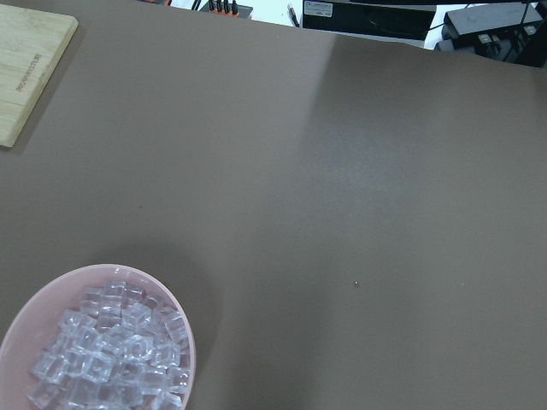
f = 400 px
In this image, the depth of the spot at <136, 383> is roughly 0.404 metres.
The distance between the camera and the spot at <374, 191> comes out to 0.522 metres.
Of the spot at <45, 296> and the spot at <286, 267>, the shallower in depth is the spot at <45, 296>.
